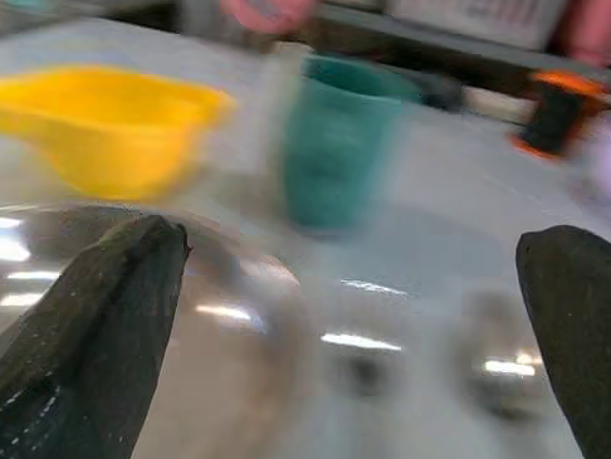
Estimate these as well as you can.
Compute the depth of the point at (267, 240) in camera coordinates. The camera is 0.306 m from the point at (267, 240).
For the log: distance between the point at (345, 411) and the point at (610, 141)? Approximately 0.391 m.
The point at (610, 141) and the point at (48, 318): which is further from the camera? The point at (610, 141) is the farther one.
